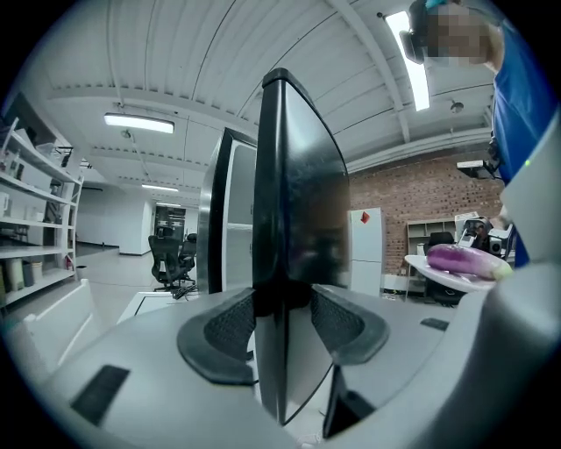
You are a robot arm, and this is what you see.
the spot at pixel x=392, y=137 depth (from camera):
179.6cm
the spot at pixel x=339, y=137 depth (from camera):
209.6cm
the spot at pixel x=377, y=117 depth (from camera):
148.8cm
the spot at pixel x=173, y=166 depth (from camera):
258.6cm
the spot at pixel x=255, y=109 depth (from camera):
157.3cm
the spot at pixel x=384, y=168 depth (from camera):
215.3cm
